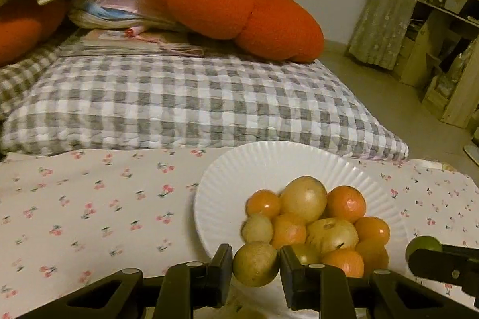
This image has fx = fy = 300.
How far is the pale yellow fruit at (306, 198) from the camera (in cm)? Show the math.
Physical size ≈ 4.4 cm
Edges: (284, 189), (325, 207)
Size in the image = √((325 - 284)² + (207 - 189)²) = 45 px
Distance from the camera = focal length · physical size / size in the image = 300 · 4.4 / 45 = 29.3 cm
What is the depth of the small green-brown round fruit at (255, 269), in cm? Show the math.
Physical size ≈ 2.3 cm
Edges: (255, 241), (255, 286)
Size in the image = 286 - 241 = 45 px
Distance from the camera = focal length · physical size / size in the image = 300 · 2.3 / 45 = 15.3 cm
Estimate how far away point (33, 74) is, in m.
0.38
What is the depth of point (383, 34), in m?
1.90
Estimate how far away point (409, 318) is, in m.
0.06
